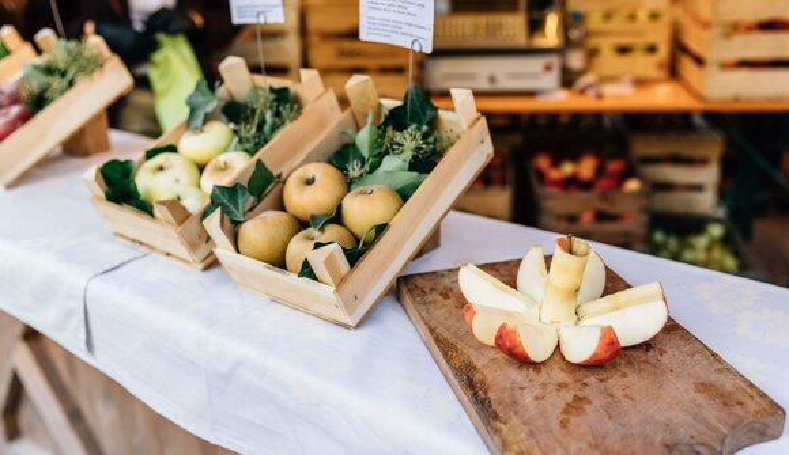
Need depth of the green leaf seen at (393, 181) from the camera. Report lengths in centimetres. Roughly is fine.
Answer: around 125 cm
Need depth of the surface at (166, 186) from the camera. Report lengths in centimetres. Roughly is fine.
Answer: around 135 cm
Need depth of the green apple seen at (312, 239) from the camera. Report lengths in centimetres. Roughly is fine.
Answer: around 120 cm
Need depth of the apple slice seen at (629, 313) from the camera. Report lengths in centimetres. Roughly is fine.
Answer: around 108 cm
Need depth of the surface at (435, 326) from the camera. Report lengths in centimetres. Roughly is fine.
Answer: around 114 cm
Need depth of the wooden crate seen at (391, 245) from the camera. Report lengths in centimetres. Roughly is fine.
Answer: around 119 cm
